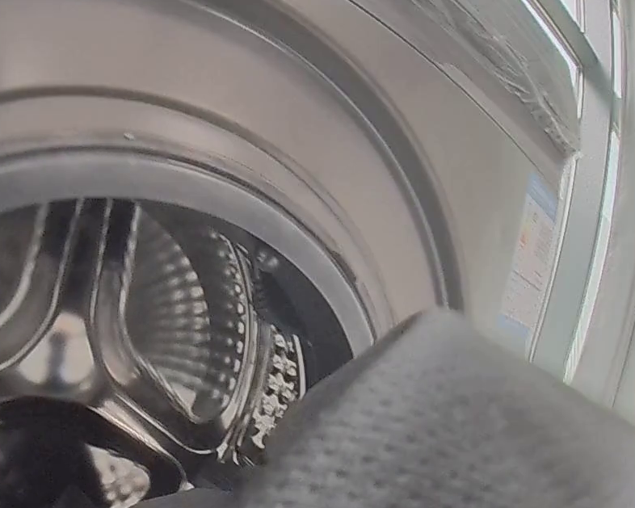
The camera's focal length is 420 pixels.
**What's the 3D distance the surface at x=582, y=303 to the surface at x=438, y=207? A rough figure will do. Answer in a sentence.**
The surface at x=582, y=303 and the surface at x=438, y=207 sit about 1997 mm from each other.

**Looking at this photo, what's the depth of the surface at x=484, y=241? A rough figure will do. Answer in a sentence.**
Looking through the camera, the surface at x=484, y=241 is about 264 mm away.

**What's the depth of the surface at x=483, y=58 in this frame? A rough figure will do. Answer in a sentence.**
The camera is separated from the surface at x=483, y=58 by 244 mm.

**Is the surface at x=361, y=44 nearer to the camera than the surface at x=582, y=303, or the other way round? Answer in a sentence.**
Checking the surface at x=582, y=303 against the surface at x=361, y=44, the one with less depth is the surface at x=361, y=44.

**How far is the surface at x=438, y=207 from me, looking through this camera? A rough figure will do. Answer in a sentence.**
The distance between the lens and the surface at x=438, y=207 is 236 mm.

**What is the distance between the camera and the surface at x=578, y=313? A rough figure will do. Answer in a sentence.**
Measured from the camera, the surface at x=578, y=313 is 1845 mm away.

**Find the real distance, not the image one, between the surface at x=361, y=44 and the surface at x=484, y=241. A rough figure will do. Answer in a sentence.**
The straight-line distance between the surface at x=361, y=44 and the surface at x=484, y=241 is 136 mm.

